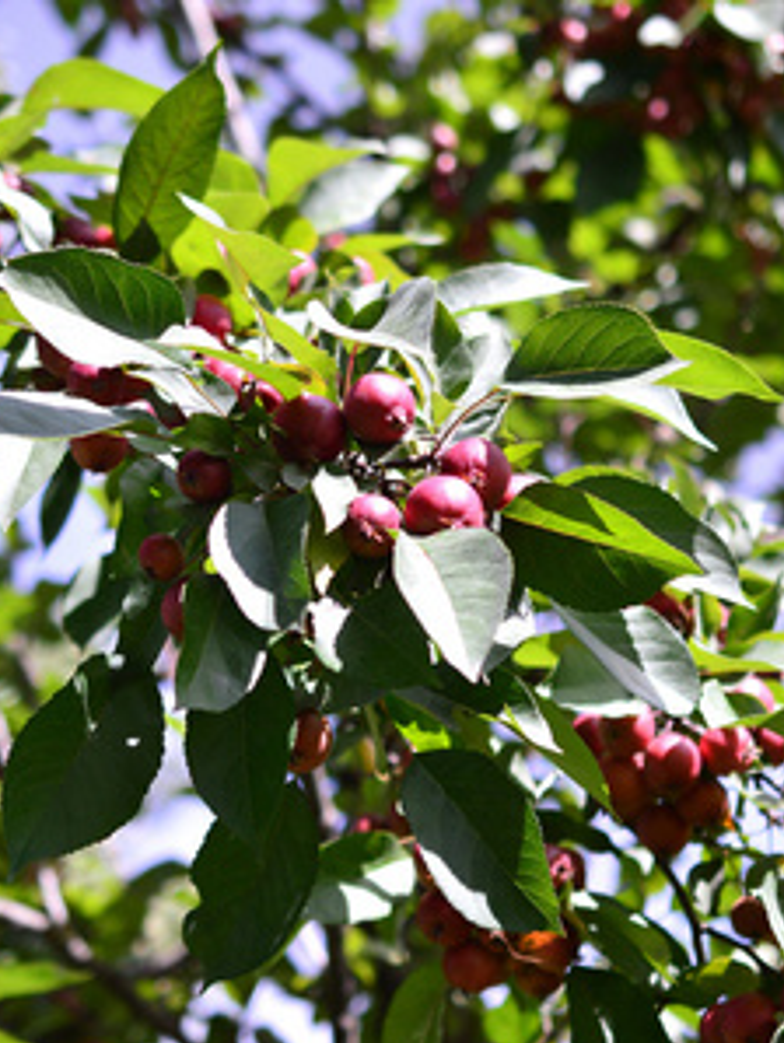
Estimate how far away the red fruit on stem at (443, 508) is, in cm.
82.0
